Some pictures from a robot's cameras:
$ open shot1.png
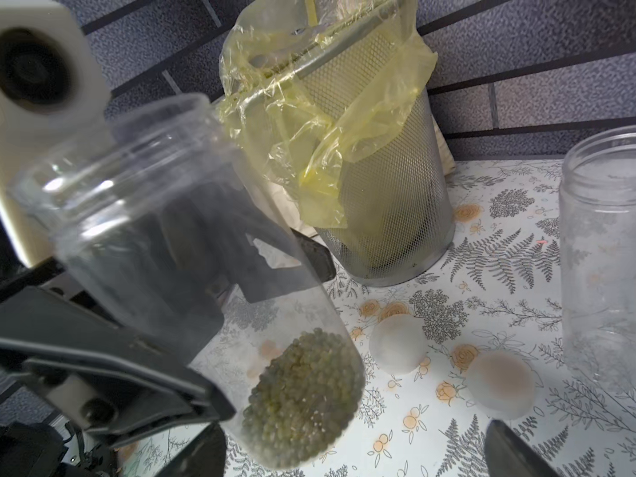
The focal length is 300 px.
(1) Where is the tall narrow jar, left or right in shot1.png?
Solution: right
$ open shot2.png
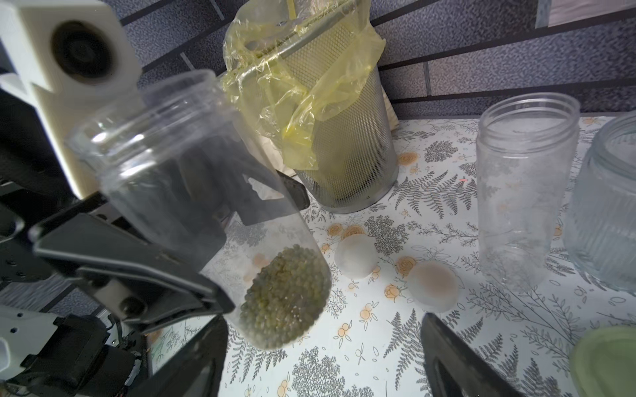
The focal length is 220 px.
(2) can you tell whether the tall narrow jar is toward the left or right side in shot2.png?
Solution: right
